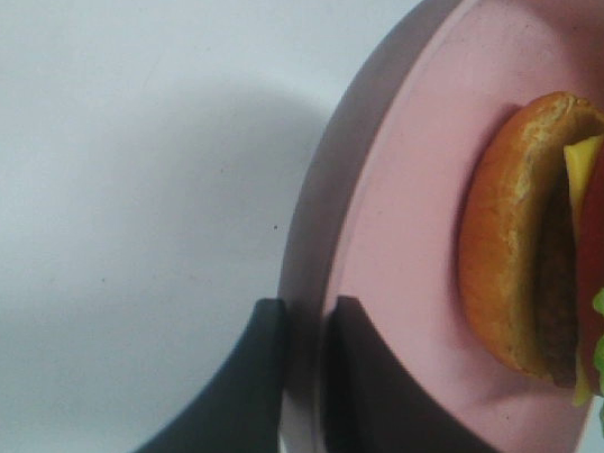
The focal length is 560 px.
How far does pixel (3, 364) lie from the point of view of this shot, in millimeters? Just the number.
239
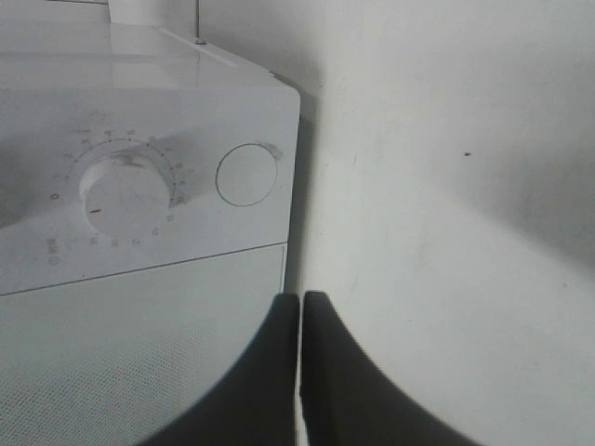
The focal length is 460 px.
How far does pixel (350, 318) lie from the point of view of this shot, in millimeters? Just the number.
252
